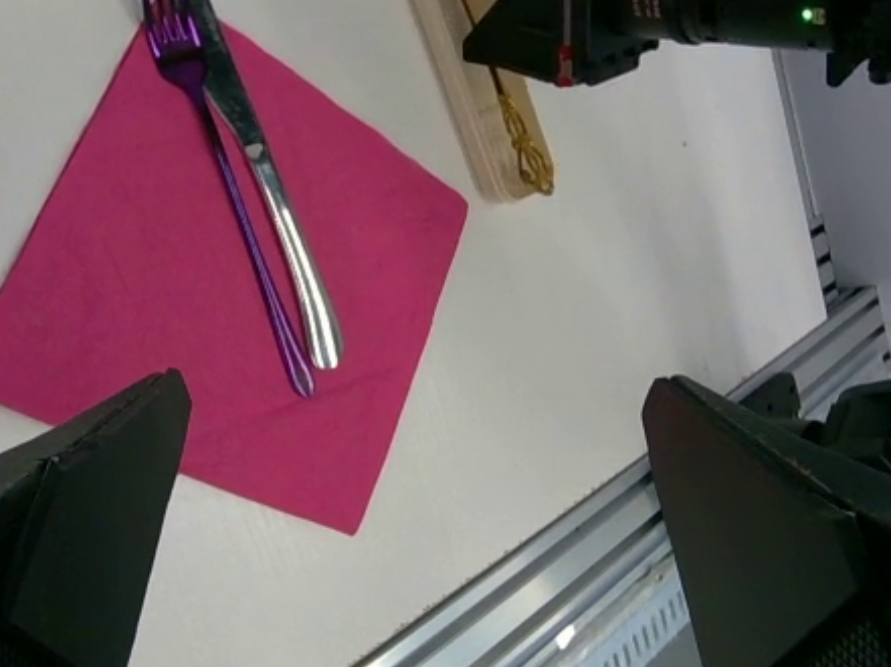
**Scanning the camera image from right to left, does the fork at (x=168, y=19) show up later than the gripper?**
yes

**If the robot grabbed at the view's centre and missed the napkin at (x=132, y=281), on which side of the napkin at (x=132, y=281) did that attempt land, right or left?**
right

**If arms enter from the left and right edges of the photo and the nearer arm always does the grasp, should the left arm take the fork at (x=168, y=19)?**
yes

